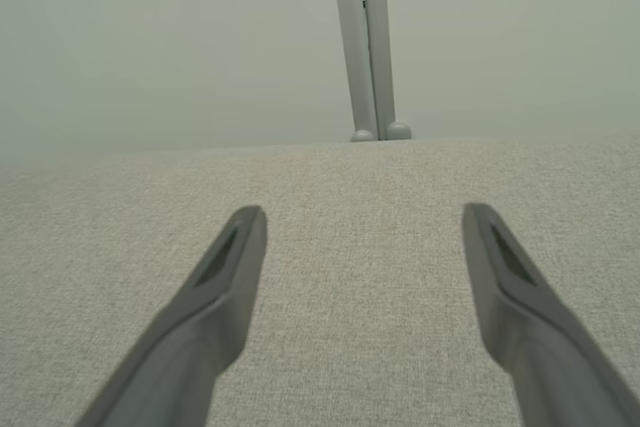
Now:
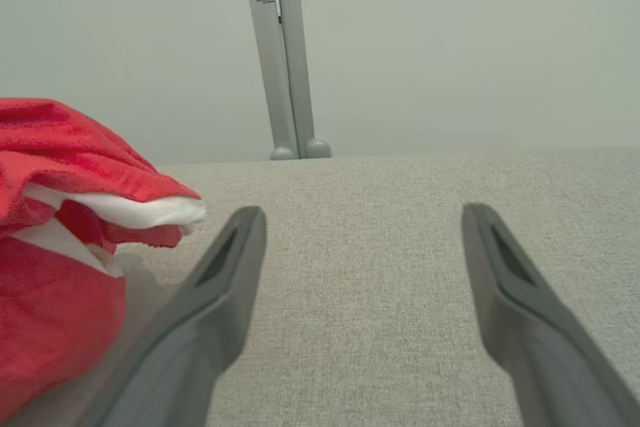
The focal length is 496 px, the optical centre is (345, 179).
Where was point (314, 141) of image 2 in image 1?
[394, 124]
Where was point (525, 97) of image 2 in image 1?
[622, 76]
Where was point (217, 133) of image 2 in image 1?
[299, 117]
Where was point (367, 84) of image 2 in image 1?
[452, 65]
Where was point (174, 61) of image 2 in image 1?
[258, 45]
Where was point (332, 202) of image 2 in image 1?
[435, 182]
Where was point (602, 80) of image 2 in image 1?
out of view
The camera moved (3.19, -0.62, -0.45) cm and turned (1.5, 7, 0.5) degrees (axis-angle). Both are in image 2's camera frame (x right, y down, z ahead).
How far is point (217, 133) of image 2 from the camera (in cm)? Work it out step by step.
Same point in image 1: (299, 117)
Lens distortion: small
Corrected for the turn = (299, 117) rotated by (-1.5, -7, -0.5) degrees = (237, 130)
Shift in x = 237 - 217 = 20 px
Pixels from centre = 237 - 345 = -108 px
Depth = (focal length × move right - pixels from centre × move ahead) / shift = (496 × 3.19 - (-108) × (-0.45)) / 20 = (1582.24 - 48.6) / 20 = 1533.64 / 20 = 76.7 cm
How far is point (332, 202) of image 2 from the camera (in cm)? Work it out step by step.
Same point in image 1: (435, 182)
Lens distortion: small
Corrected for the turn = (435, 182) rotated by (-1.5, -7, -0.5) degrees = (374, 194)
Shift in x = 374 - 332 = 42 px
Pixels from centre = 374 - 345 = 29 px
Depth = (focal length × move right - pixels from centre × move ahead) / shift = (496 × 3.19 - 29 × (-0.45)) / 42 = (1582.24 - (-13.05)) / 42 = 1595.29 / 42 = 38.0 cm
